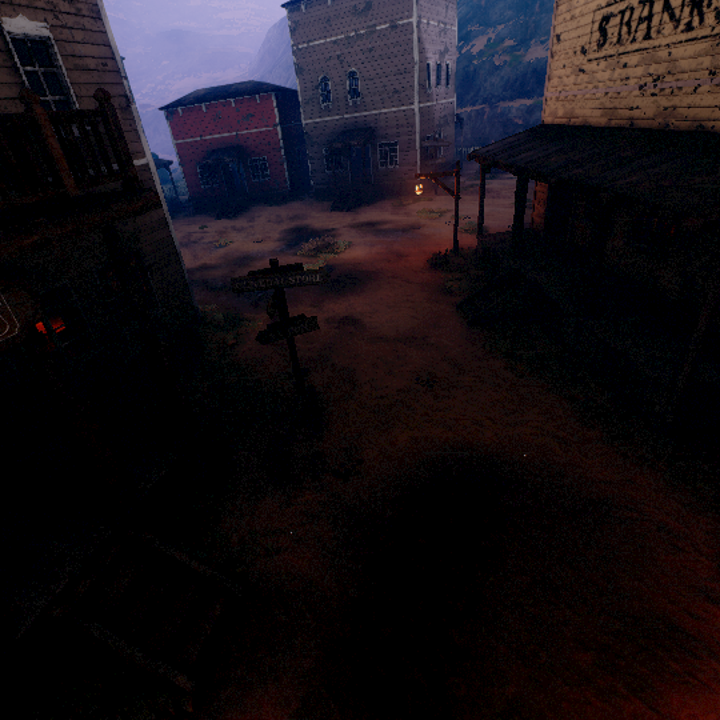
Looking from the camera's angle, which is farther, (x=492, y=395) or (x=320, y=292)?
(x=320, y=292)

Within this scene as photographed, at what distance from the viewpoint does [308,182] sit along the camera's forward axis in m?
36.8

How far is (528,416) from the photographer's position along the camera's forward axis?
8.37m

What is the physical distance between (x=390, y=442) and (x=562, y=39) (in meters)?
12.6

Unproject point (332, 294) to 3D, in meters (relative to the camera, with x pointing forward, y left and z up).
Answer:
(15.05, 1.00, 2.32)

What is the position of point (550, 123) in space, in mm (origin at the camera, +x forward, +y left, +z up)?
(13762, -5811, 7289)

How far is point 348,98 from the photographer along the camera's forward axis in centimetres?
2698

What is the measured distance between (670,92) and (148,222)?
11.3m

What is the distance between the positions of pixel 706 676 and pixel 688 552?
1566 mm

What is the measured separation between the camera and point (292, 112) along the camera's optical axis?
32883mm

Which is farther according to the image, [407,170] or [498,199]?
[407,170]

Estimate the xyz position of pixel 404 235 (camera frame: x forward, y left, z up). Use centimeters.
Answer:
(2078, -208, 596)

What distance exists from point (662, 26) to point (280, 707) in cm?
1333

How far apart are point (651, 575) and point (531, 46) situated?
55046mm

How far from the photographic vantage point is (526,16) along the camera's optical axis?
5039 centimetres

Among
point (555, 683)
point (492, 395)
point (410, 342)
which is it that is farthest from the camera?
point (410, 342)

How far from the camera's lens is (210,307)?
49.3 feet

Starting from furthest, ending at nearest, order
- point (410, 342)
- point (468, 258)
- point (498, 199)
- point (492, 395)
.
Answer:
point (498, 199) → point (468, 258) → point (410, 342) → point (492, 395)

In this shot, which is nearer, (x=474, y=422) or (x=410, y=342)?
(x=474, y=422)

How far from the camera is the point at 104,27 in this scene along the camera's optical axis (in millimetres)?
8400

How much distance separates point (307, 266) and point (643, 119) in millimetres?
11821

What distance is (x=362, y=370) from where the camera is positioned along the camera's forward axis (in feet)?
34.3

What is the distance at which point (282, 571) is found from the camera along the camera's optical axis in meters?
5.91
